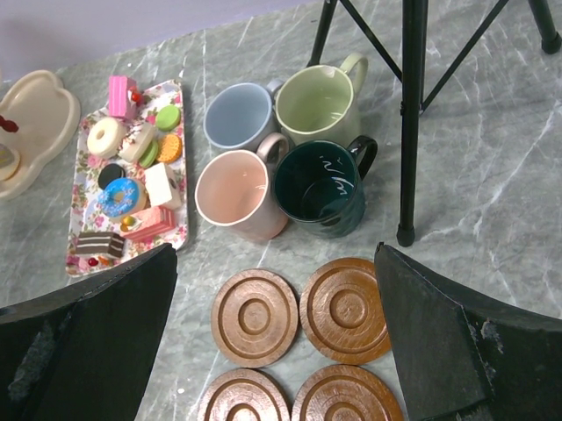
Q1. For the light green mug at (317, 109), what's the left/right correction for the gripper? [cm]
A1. Around 4.0 cm to the right.

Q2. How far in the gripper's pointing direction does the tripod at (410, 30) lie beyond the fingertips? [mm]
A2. The tripod at (410, 30) is 156 mm ahead.

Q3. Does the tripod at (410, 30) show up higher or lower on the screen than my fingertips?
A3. The tripod at (410, 30) is higher in the image.

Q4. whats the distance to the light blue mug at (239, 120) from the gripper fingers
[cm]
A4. 30.4 cm, roughly.

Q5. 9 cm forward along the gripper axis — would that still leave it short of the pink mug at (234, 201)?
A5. Yes

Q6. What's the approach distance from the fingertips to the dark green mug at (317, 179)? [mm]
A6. 204 mm from the fingertips.

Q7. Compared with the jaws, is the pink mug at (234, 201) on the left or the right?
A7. Left, no doubt.

